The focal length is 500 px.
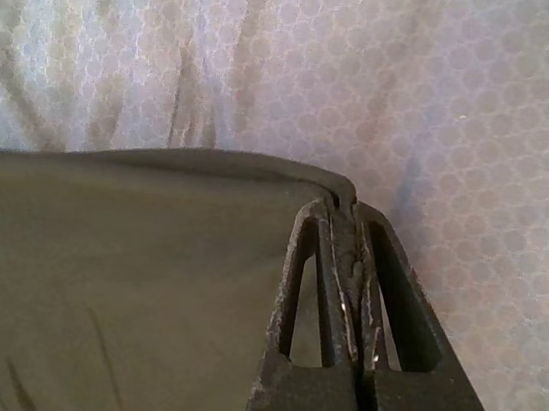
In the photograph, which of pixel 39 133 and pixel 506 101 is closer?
pixel 506 101

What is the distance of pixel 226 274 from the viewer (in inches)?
7.23

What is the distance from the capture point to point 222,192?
177mm

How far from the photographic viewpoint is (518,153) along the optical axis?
0.16 m

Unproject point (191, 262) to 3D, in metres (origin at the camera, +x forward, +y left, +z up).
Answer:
(0.189, 0.031, -0.022)

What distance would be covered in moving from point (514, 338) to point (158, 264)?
0.13 m

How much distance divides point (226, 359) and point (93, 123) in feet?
0.39

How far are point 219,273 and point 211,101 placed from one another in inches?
2.70

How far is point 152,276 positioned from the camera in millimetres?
196

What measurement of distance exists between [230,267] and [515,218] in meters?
0.10

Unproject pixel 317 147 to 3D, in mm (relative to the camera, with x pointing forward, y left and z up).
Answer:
(187, -16, 22)

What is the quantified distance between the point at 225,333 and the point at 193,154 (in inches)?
2.73

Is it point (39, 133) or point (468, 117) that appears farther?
point (39, 133)

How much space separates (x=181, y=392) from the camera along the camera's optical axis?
0.20 meters

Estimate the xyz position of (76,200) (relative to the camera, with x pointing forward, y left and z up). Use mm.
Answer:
(202, 79, 2)

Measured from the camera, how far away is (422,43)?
172mm

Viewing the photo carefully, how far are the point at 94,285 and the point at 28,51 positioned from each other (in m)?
0.11

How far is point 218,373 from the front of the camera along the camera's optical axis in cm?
18.9

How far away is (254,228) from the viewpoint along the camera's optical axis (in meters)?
0.18

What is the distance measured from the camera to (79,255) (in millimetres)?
207
